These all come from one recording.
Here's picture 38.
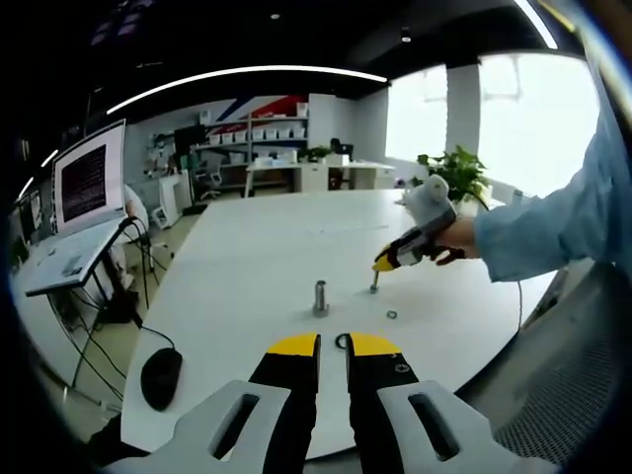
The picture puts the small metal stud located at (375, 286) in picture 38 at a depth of 42.2 cm.
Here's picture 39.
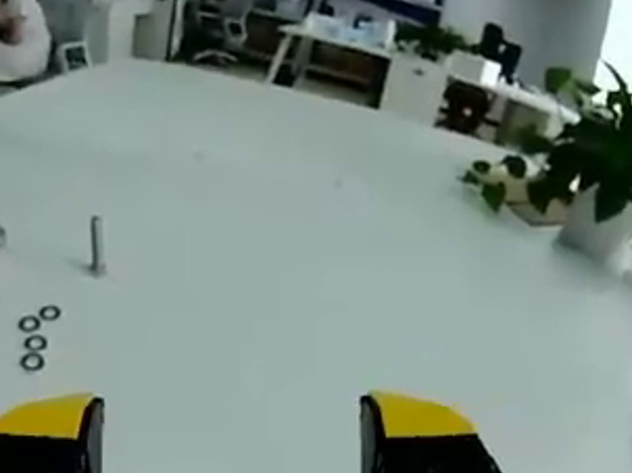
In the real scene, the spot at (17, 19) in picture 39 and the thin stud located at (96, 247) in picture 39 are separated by 217.7 cm, point to point.
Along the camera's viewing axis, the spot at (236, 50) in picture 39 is 478.9 cm out.
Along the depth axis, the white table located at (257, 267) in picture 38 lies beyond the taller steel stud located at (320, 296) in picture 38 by 15.1 cm.
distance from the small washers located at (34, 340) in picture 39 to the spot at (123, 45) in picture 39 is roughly 370.1 cm
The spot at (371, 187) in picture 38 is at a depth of 319.5 cm.
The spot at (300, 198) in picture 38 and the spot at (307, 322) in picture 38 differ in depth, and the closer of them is the spot at (307, 322) in picture 38.
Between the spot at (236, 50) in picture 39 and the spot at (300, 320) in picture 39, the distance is 499.7 cm.
